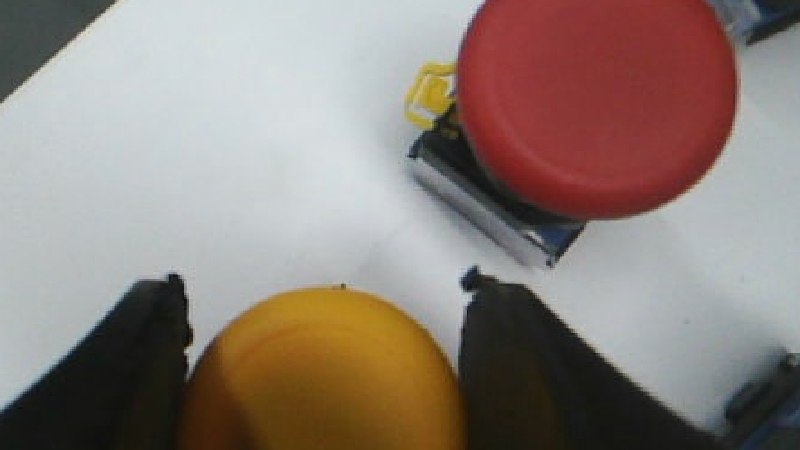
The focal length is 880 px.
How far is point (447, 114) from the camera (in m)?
0.16
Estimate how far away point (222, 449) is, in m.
0.11
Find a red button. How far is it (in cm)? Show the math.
Position in the image: (597, 62)
Edges: (458, 86), (736, 86)
Apparent size = 736 - 458 = 278 px
Real size ≈ 3.7 cm
Depth = focal length × real size / apparent size = 880 × 3.7 / 278 = 11.7 cm
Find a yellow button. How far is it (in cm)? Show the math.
Position in the image: (323, 427)
Edges: (179, 444), (465, 444)
Apparent size = 465 - 179 = 286 px
Real size ≈ 3.7 cm
Depth = focal length × real size / apparent size = 880 × 3.7 / 286 = 11.4 cm
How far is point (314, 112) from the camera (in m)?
0.20
